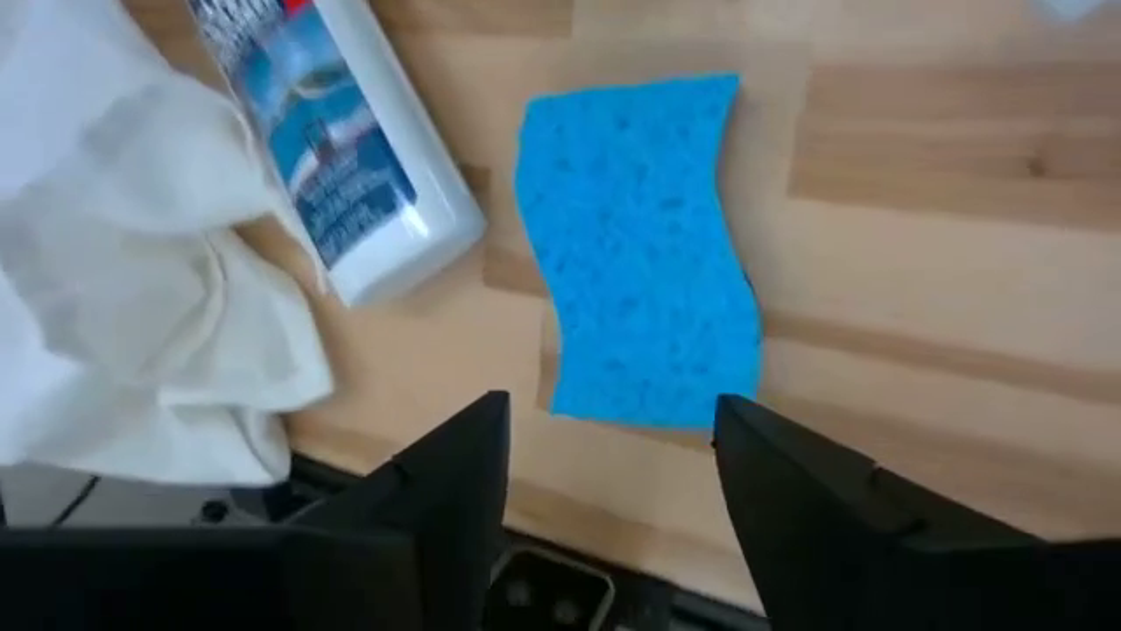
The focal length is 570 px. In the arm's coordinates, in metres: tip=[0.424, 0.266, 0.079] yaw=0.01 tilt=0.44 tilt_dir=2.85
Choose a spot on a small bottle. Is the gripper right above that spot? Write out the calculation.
Small bottle: pixel (337, 149)
Spot straight below the gripper: (694, 327)
Error right in the picture ≈ -0.113 m
Error up in the picture ≈ 0.054 m
Picture right, in the arm's axes = (cos(yaw), sin(yaw)) = (cos(0.01), sin(0.01)) = (1.000, 0.010)
Picture up, in the arm's axes = (-sin(yaw), cos(yaw)) = (-0.010, 1.000)
Move = error right * picture right + error up * picture up = -0.113 * (1.000, 0.010) + 0.054 * (-0.010, 1.000) = (-0.114, 0.053) m
Target = tip + move = (0.424, 0.266) + (-0.114, 0.053) = (0.310, 0.319) m
Distance to move = sqrt((-0.114)^2 + 0.053^2) = 0.126 m
Lined up (within 0.02 m)? 0.126 >= 0.02, so no
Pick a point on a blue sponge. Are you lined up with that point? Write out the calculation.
Blue sponge: pixel (647, 246)
Spot straight below the gripper: (694, 327)
Error right in the picture ≈ -0.016 m
Error up in the picture ≈ 0.025 m
Picture right, in the arm's axes = (cos(yaw), sin(yaw)) = (cos(0.01), sin(0.01)) = (1.000, 0.010)
Picture up, in the arm's axes = (-sin(yaw), cos(yaw)) = (-0.010, 1.000)
Move = error right * picture right + error up * picture up = -0.016 * (1.000, 0.010) + 0.025 * (-0.010, 1.000) = (-0.016, 0.025) m
Target = tip + move = (0.424, 0.266) + (-0.016, 0.025) = (0.408, 0.291) m
Distance to move = sqrt((-0.016)^2 + 0.025^2) = 0.030 m
Lined up (within 0.02 m)? 0.030 >= 0.02, so no
